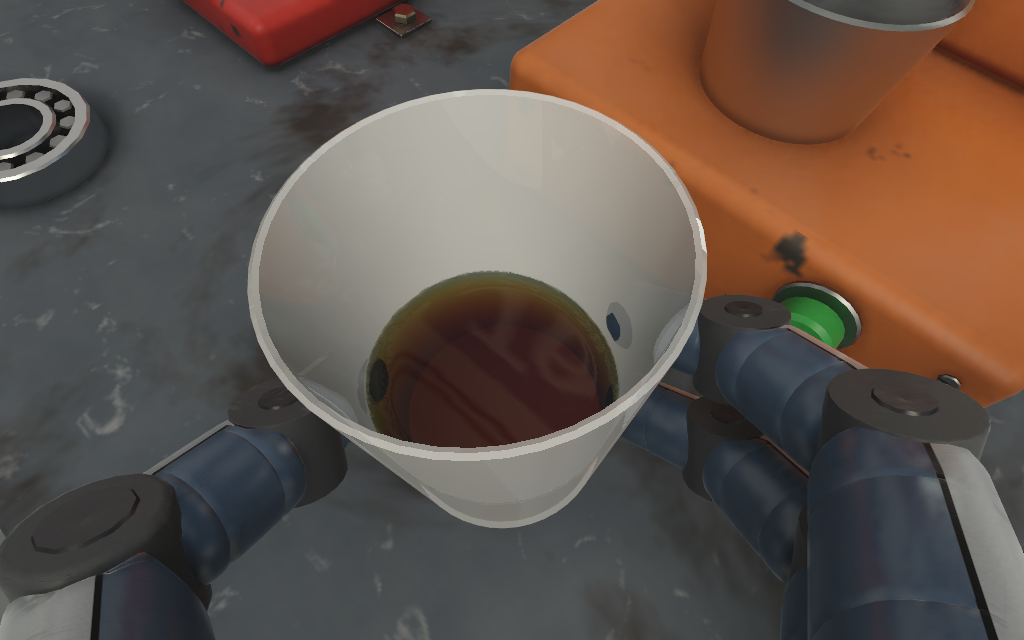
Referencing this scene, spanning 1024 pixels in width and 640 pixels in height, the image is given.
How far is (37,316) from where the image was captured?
0.234 meters

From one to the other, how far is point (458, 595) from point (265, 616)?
0.065 metres

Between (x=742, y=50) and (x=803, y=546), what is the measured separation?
17.5cm

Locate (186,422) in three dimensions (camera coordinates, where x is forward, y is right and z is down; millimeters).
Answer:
(215, -127, 40)

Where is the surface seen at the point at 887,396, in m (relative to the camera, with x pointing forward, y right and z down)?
(0.071, 0.049, 0.010)

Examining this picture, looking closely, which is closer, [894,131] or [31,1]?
[894,131]

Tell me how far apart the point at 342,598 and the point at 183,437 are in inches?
3.47

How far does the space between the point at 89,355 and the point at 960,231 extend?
1.104 feet

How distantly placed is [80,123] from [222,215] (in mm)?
81

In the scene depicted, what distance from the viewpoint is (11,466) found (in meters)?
0.204

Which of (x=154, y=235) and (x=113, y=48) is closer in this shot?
(x=154, y=235)

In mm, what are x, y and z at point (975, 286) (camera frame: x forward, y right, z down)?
(183, 154, -11)

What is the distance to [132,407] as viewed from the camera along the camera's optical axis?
0.712ft

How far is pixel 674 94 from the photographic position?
0.222 metres

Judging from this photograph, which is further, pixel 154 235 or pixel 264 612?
pixel 154 235

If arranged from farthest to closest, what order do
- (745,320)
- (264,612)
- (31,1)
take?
(31,1), (264,612), (745,320)

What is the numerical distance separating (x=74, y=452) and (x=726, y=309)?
0.772 feet

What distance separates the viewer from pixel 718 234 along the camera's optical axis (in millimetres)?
212

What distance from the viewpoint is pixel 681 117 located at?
0.215 metres

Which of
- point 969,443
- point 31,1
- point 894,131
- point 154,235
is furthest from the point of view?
point 31,1

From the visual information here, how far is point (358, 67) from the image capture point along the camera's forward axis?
324 millimetres

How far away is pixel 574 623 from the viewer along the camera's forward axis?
19.0cm

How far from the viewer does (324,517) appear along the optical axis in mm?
201
